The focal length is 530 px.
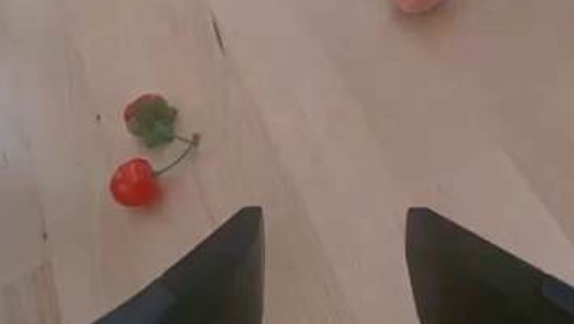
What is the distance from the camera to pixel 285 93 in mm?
290

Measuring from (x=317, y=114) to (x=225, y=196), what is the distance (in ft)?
0.212

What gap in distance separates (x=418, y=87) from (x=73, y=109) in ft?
0.704

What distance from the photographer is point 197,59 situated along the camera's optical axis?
320mm

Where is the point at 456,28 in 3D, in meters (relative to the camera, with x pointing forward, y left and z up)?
(0.271, -0.088, 0.070)

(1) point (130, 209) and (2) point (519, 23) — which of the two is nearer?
(2) point (519, 23)

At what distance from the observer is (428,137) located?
25.3 cm

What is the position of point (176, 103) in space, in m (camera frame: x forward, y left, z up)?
(0.312, 0.065, 0.035)

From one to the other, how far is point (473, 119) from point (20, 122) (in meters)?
0.282

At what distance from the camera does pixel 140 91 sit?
325mm

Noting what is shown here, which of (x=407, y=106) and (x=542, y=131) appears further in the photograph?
(x=407, y=106)

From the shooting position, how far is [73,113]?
1.104 feet

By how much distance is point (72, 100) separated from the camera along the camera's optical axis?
342 millimetres

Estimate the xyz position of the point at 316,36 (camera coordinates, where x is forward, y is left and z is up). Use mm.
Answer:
(298, -17, 71)

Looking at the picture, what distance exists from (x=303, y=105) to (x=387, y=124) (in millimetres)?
48

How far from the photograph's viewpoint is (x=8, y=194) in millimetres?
327

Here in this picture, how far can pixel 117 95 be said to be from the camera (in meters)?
0.330

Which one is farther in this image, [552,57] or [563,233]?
[552,57]

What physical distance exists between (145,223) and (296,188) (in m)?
0.086

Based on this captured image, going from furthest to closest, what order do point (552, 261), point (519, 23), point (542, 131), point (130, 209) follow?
point (130, 209) → point (519, 23) → point (542, 131) → point (552, 261)

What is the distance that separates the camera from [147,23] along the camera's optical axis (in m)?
0.346

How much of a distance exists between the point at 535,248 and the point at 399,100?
9.5cm

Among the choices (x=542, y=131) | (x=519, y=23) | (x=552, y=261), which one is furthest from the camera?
(x=519, y=23)
